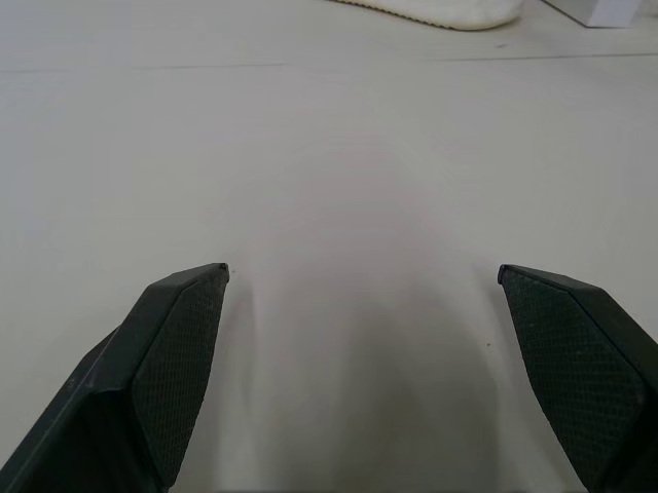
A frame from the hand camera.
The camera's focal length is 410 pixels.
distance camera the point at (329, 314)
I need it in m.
The point at (329, 314) sits about 0.117 m away.
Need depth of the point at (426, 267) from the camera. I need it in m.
I'd estimate 0.129 m.
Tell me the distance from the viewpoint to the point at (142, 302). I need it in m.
Estimated at 0.072 m.
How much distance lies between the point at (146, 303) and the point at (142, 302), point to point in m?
Around 0.001 m, point to point.
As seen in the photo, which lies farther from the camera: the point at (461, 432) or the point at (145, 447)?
The point at (461, 432) sits farther back.
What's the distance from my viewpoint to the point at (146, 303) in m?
0.072 m.
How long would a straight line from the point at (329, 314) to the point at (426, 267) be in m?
About 0.035 m.
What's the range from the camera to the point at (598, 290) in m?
Roughly 0.075 m.
